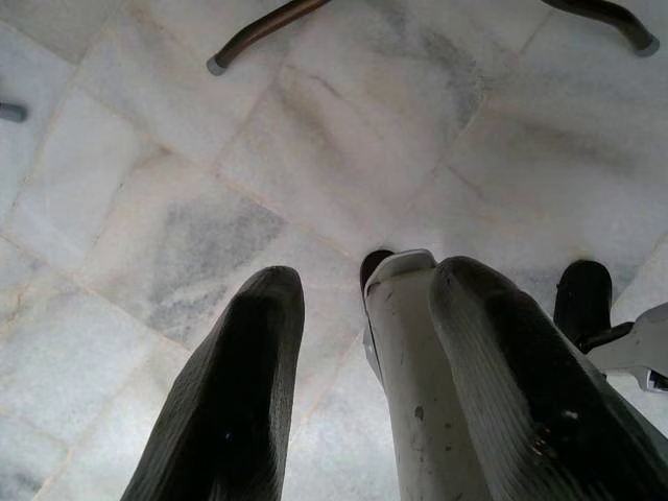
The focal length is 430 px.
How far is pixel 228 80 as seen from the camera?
0.649 meters

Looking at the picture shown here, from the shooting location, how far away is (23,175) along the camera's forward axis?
67.0 centimetres

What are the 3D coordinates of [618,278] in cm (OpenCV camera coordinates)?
(40.7, 4.1, 61.4)

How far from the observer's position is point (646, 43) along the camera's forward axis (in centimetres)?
58.1

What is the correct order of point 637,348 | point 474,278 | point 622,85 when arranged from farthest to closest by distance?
point 622,85, point 637,348, point 474,278

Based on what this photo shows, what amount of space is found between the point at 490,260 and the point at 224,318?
0.604m

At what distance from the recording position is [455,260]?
0.324 feet

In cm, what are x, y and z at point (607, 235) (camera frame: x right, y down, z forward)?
(39.3, -2.1, 61.5)

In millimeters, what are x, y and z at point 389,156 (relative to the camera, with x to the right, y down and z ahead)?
(77, -140, 634)

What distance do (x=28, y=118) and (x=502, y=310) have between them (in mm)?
819

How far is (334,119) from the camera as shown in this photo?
63.9cm

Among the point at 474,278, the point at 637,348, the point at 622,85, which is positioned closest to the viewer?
the point at 474,278

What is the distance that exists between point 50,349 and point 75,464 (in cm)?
18.7

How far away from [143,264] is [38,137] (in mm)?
264

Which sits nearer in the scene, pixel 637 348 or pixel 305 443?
pixel 637 348

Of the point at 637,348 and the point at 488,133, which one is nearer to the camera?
the point at 637,348

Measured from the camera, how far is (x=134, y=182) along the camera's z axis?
2.161ft

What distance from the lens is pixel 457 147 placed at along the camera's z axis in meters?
0.627

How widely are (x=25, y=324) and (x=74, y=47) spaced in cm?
44.5

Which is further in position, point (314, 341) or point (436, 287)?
point (314, 341)

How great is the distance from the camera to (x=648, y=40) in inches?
22.80

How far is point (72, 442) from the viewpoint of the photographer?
670mm

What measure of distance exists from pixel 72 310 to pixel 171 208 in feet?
0.750
